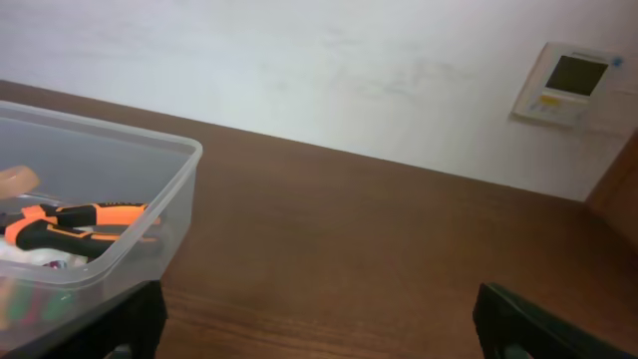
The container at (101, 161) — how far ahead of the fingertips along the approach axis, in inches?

9.2 inches.

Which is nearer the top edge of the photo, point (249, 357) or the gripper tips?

The gripper tips.

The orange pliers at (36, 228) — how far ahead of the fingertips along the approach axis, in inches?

5.1 inches.

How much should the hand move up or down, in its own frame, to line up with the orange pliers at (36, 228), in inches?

Down by 2.5 inches.

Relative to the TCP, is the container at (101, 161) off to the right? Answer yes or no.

No.

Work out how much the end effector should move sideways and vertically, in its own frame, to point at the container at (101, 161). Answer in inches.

Left by 8.8 inches and down by 1.9 inches.

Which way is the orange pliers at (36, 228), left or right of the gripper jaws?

Left.

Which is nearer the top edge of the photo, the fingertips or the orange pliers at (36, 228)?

The orange pliers at (36, 228).

